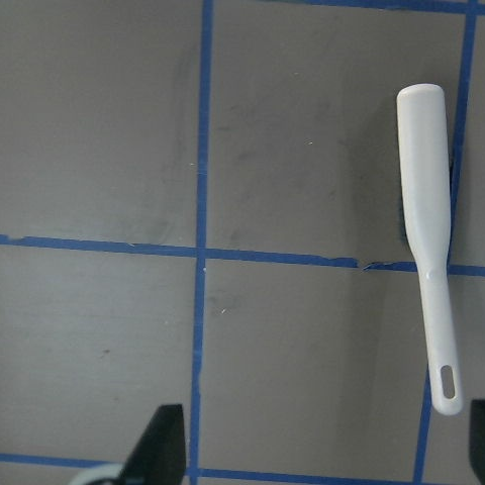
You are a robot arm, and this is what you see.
**Question:** Question for the scene: gripper goes 100 millimetres ahead in its facing direction — is the brush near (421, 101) still beyond it? (yes/no)
**Answer:** Yes

**Question:** The brush: lateral and vertical shift needed to align the TCP? Answer in a sentence.
**Answer:** The gripper is lined up with the brush once it moves 93 millimetres right and 150 millimetres up.

